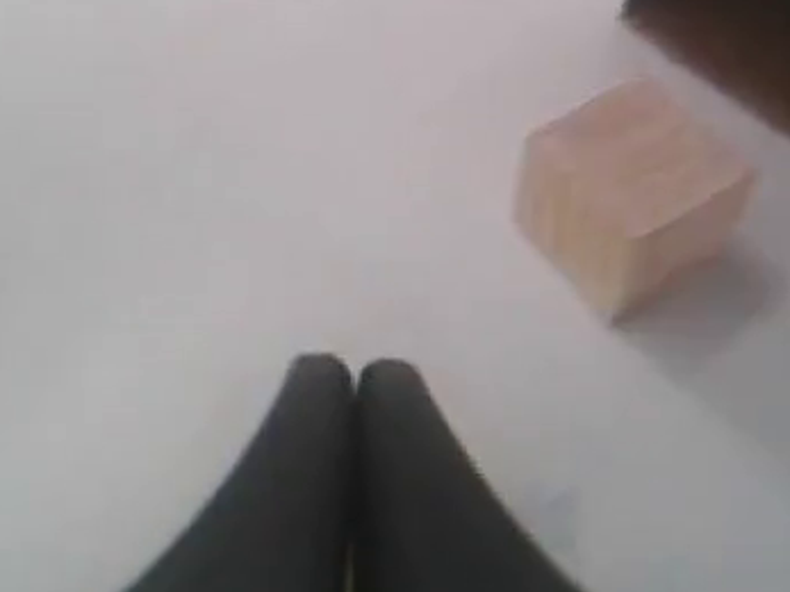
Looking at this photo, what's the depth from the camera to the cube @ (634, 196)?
409 millimetres.
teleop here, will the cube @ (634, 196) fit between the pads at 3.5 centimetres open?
no
